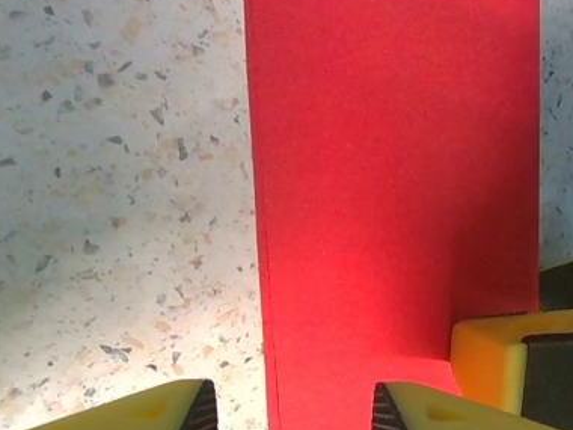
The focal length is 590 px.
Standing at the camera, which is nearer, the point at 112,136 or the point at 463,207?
the point at 112,136

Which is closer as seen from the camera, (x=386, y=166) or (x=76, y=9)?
(x=76, y=9)

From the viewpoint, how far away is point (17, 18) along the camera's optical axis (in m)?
0.103

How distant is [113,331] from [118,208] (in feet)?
0.082

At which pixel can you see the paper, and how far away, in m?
(392, 180), 0.157 m

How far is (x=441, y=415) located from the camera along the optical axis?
3.08 inches

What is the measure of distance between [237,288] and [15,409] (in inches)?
2.01

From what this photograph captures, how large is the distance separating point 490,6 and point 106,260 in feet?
0.411

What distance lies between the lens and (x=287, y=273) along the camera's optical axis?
0.471 feet

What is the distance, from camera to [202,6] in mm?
123

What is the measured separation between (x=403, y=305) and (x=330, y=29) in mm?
77

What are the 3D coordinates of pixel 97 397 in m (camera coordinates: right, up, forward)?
(-0.038, -0.037, 0.120)

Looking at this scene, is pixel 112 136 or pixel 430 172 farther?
pixel 430 172

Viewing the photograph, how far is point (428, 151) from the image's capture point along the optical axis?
161 millimetres

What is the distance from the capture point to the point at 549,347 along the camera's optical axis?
125mm

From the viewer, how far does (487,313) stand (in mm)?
177

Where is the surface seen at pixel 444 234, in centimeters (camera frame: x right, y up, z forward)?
(4.5, -0.5, 16.7)

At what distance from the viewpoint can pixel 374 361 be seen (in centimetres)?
16.1
